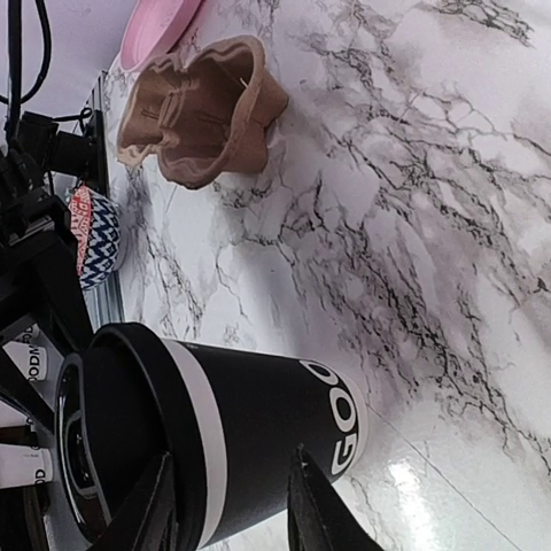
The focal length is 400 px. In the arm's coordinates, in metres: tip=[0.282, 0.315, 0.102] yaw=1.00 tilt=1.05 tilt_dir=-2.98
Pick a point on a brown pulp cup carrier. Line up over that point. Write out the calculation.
Brown pulp cup carrier: at (203, 115)
Spot straight below the gripper: (400, 424)
Offset right in the image ~ -0.116 m
Offset up in the image ~ 0.211 m
Image right, in the arm's axes = (cos(yaw), sin(yaw)) = (cos(1.00), sin(1.00)) = (0.540, 0.841)
Image up, in the arm's axes = (-sin(yaw), cos(yaw)) = (-0.841, 0.540)
Move = offset right * image right + offset up * image up = -0.116 * (0.540, 0.841) + 0.211 * (-0.841, 0.540) = (-0.240, 0.016) m
Target = tip + move = (0.282, 0.315) + (-0.240, 0.016) = (0.042, 0.331) m
Length of the move = sqrt((-0.240)**2 + 0.016**2) = 0.241 m
Lined up already (within 0.02 m)? 0.241 >= 0.02, so no
